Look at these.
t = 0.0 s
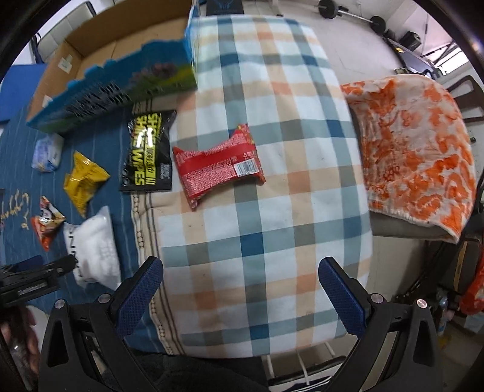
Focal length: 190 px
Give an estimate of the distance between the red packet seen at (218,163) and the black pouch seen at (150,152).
About 98 mm apart.
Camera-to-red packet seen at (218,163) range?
It's roughly 219 mm from the lens.
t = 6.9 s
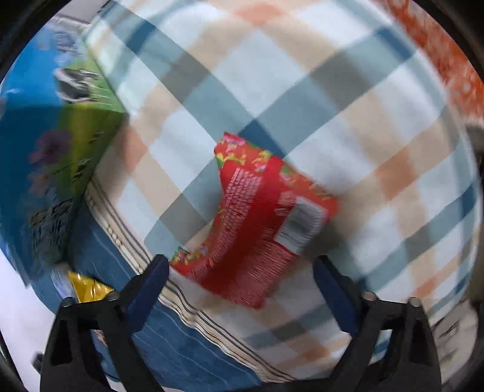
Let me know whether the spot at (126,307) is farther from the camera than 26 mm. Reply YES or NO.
YES.
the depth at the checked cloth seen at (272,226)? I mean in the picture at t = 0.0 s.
That's 244 mm.
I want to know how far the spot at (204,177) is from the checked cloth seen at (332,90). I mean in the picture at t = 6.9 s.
That's roughly 103 mm.
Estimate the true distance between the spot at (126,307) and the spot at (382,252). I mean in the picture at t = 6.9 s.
About 168 mm, straight-line.
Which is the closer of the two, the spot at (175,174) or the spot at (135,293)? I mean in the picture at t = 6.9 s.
I'd say the spot at (135,293).
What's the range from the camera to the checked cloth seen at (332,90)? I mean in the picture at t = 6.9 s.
Its depth is about 89 mm.
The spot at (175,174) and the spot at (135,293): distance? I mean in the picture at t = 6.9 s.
Roughly 86 mm.
